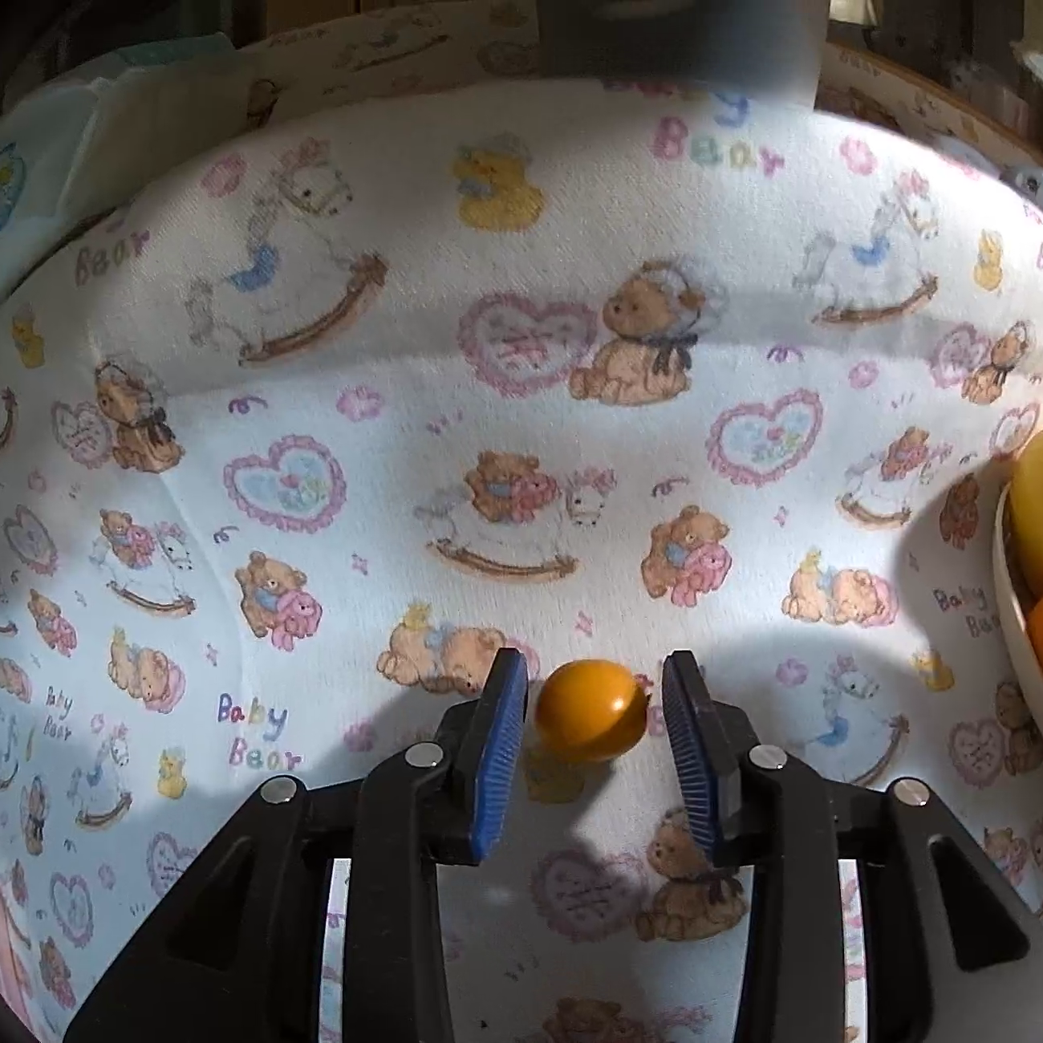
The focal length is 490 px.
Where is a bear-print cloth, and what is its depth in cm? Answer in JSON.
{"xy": [351, 336], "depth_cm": 8.6}
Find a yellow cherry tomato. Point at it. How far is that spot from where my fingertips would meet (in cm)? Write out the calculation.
Where the fingertips would meet: pixel (589, 664), depth ≈ 13.1 cm
Yellow cherry tomato: pixel (590, 711), depth ≈ 10.9 cm
Ahead = object depth - fingertip depth = 10.9 - 13.1 = -2.2 cm
Right of the fingertips ≈ 0.0 cm
Down from the fingertips ≈ 0.6 cm
Straight-line distance = √(ahead² + right² + down²) = √((-2.2)² + 0.0² + 0.6²) = 2.3 cm
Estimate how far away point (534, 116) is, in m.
0.064
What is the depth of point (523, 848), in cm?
10.7
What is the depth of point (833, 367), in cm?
11.3
